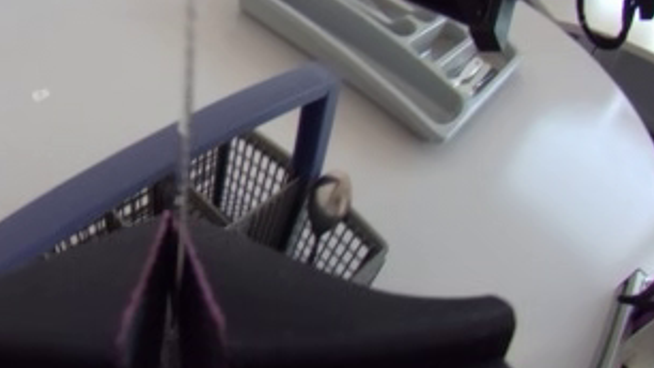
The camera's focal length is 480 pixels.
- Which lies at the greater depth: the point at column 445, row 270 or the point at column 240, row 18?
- The point at column 240, row 18
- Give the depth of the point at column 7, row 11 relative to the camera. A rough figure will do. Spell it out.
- Fifty-three centimetres
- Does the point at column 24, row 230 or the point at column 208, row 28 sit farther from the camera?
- The point at column 208, row 28
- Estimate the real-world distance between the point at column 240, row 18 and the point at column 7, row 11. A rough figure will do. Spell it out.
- Thirty-three centimetres
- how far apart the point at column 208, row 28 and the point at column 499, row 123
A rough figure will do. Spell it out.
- Forty centimetres
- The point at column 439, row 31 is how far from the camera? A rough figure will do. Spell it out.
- Sixty-five centimetres
